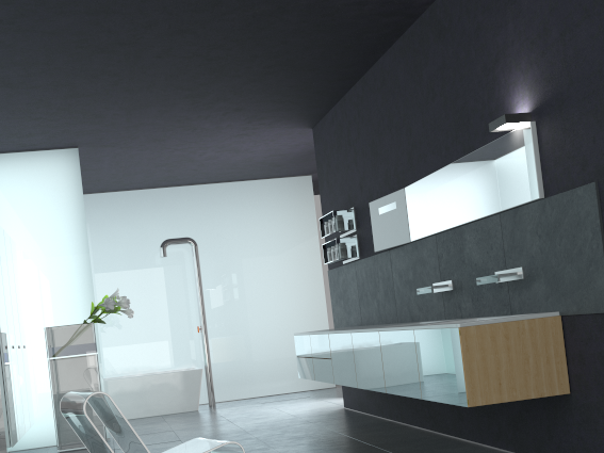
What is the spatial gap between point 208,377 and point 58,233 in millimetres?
4293

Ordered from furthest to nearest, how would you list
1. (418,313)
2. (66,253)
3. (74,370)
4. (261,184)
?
(261,184) → (66,253) → (74,370) → (418,313)

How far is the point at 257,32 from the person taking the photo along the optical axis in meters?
8.48

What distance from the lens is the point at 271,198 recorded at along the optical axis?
16.6m

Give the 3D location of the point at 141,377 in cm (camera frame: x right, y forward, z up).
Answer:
(-253, 1464, -237)

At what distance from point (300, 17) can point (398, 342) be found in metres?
2.89

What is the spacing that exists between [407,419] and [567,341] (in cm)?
383

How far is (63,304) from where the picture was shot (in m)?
12.0

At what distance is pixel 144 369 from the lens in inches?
587

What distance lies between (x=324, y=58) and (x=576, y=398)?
460 cm

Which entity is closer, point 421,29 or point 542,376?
point 542,376

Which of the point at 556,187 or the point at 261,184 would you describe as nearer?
the point at 556,187

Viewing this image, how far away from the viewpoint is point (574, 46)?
6.00 metres

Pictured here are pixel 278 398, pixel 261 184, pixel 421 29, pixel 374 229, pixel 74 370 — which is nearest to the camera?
pixel 421 29

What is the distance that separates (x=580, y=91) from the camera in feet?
19.6

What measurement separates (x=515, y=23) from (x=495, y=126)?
722mm

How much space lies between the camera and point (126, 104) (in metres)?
10.4

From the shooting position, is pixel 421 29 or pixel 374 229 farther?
pixel 374 229

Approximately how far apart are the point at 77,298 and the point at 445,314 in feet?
17.9

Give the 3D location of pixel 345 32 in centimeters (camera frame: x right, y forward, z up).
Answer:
(40, 879, 176)

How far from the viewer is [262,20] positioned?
818 cm

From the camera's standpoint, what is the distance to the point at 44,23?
299 inches

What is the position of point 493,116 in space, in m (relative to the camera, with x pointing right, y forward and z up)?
(1.44, 7.23, 0.82)
